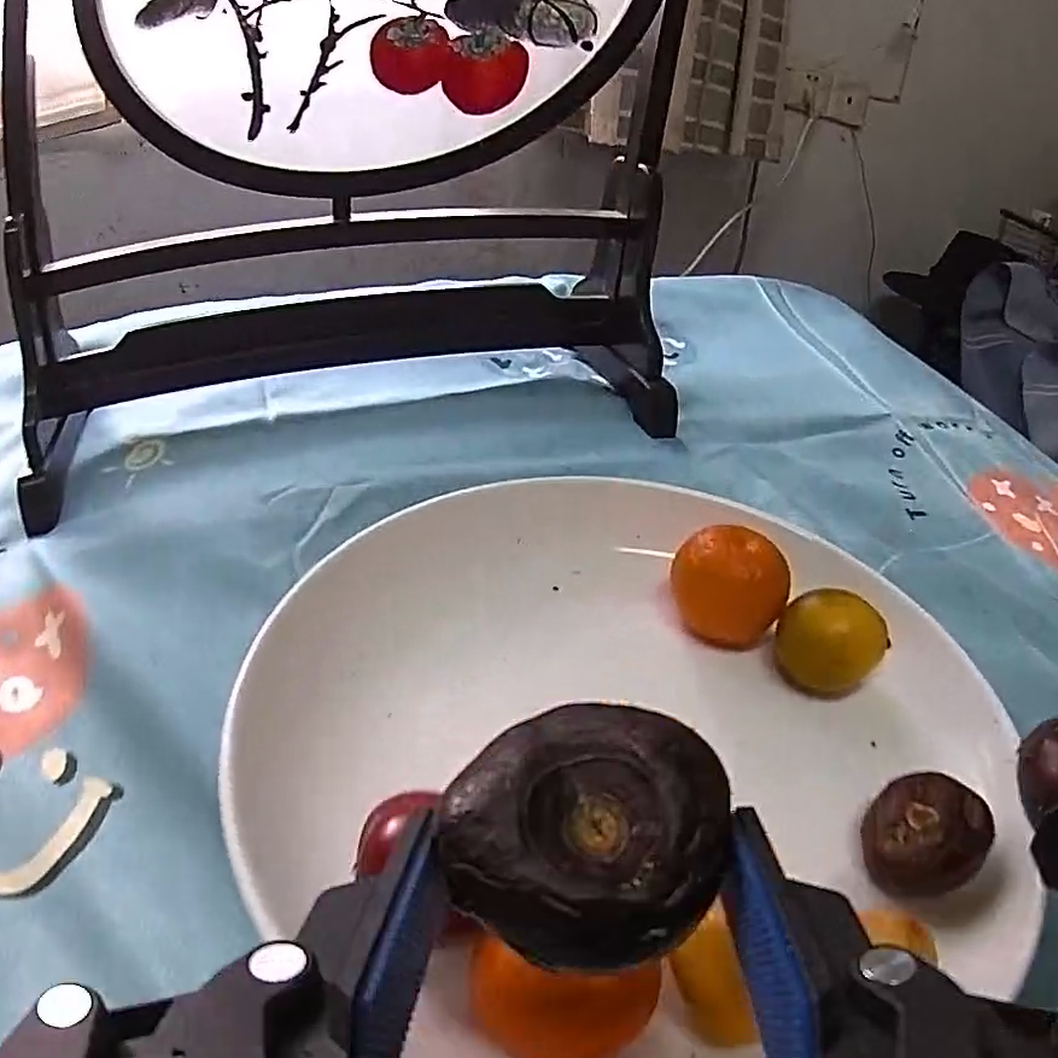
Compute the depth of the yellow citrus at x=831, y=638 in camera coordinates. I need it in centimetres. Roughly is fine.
25
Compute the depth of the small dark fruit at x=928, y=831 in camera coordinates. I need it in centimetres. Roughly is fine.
20
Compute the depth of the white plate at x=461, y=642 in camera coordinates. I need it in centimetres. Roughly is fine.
26
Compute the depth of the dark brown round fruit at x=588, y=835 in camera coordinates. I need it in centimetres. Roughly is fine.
11
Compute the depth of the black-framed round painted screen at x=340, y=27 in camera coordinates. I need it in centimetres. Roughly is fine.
26
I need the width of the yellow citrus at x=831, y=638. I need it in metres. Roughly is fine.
0.04
